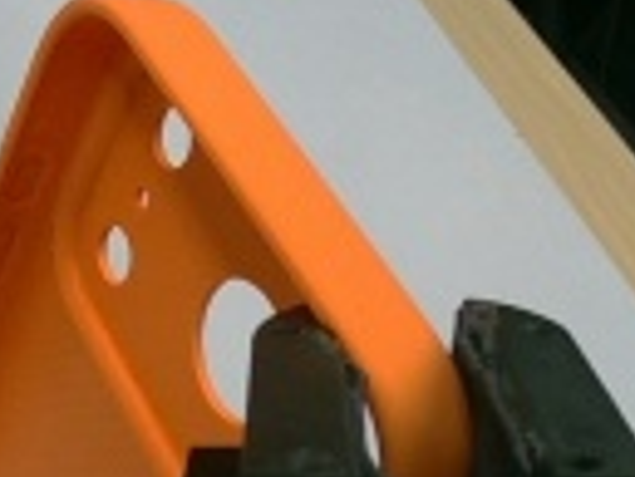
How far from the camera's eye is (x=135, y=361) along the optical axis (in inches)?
5.00

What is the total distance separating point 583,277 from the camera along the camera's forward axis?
0.486 metres

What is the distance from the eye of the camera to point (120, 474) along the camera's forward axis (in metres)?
0.135

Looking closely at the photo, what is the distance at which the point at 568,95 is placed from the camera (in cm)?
63.5

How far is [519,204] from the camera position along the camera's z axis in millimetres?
509

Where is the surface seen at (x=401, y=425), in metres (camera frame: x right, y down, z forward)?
(0.007, 0.015, 0.085)

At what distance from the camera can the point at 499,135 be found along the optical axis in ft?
1.794

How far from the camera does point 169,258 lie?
4.54 inches

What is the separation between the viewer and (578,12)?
1.685 metres

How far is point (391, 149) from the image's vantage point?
508mm

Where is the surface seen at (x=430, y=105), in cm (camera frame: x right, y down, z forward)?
(5.7, -6.6, 54.7)

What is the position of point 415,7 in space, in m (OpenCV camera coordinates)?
(0.055, -0.128, 0.612)
